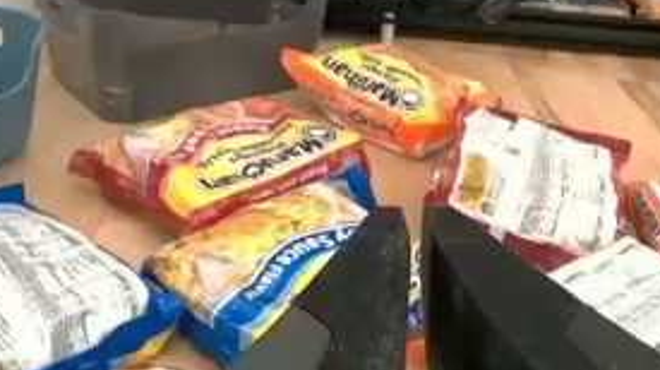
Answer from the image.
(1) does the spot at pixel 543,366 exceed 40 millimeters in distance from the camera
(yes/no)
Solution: Yes
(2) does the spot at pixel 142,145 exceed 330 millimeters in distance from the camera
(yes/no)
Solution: Yes
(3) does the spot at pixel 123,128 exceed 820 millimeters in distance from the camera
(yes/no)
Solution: No
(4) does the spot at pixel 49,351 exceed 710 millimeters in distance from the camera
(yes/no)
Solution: No
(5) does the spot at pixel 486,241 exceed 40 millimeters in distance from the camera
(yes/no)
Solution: Yes
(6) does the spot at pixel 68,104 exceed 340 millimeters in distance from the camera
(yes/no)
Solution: Yes
